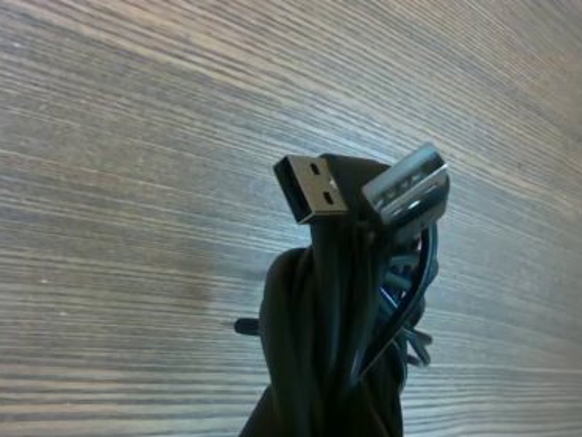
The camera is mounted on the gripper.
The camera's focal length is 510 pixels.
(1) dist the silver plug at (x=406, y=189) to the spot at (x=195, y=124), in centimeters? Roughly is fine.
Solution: Somewhere around 12 centimeters.
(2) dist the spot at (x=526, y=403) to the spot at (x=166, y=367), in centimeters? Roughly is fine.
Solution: Somewhere around 30 centimeters.
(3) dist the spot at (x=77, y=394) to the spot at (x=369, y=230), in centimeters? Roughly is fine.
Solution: Somewhere around 16 centimeters.
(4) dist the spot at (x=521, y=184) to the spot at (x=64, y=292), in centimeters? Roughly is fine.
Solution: Somewhere around 27 centimeters.
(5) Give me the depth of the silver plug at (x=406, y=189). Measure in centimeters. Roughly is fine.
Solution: 11 centimeters, roughly.
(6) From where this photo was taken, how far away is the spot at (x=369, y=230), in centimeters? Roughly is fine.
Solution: Roughly 11 centimeters.
